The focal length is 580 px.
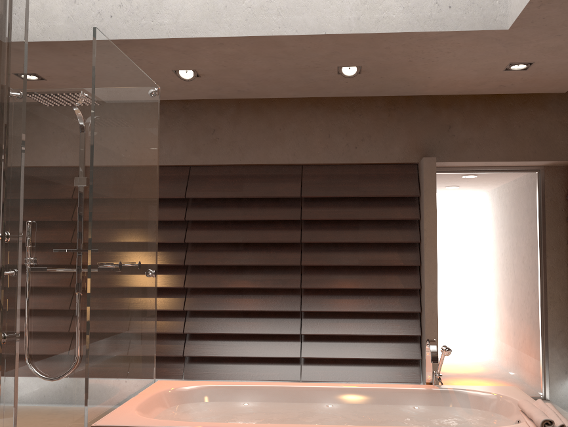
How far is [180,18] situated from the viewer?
350 centimetres

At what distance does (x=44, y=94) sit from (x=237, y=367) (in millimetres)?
2715

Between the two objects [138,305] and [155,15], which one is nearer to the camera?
[138,305]

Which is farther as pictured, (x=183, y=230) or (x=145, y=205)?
(x=183, y=230)

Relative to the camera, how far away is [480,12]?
3326 mm

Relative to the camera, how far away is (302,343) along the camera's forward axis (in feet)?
15.8

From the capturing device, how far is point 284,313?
16.0ft

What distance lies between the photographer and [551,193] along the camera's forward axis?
16.3 ft

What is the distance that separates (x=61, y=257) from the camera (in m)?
3.43

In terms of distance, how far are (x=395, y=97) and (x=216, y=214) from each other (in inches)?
71.1

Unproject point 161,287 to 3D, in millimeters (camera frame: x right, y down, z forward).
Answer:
(-1028, 622, 4914)

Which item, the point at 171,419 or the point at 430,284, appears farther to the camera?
the point at 430,284

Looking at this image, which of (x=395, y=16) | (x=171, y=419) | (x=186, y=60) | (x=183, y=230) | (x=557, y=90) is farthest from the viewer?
(x=183, y=230)

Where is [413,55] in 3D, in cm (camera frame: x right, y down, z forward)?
(83, -101, 374)

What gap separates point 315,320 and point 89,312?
2.62m

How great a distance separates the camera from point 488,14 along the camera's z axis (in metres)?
3.32

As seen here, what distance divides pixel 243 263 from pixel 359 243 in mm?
987

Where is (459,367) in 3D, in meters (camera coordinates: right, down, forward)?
(1.52, 1.33, 4.96)

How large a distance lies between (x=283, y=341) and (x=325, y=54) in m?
2.36

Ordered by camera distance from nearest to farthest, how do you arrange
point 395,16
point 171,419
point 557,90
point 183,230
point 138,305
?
point 171,419, point 138,305, point 395,16, point 557,90, point 183,230

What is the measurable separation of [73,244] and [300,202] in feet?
6.72

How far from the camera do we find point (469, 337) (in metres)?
4.98

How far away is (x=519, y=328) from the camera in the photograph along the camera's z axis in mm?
4944
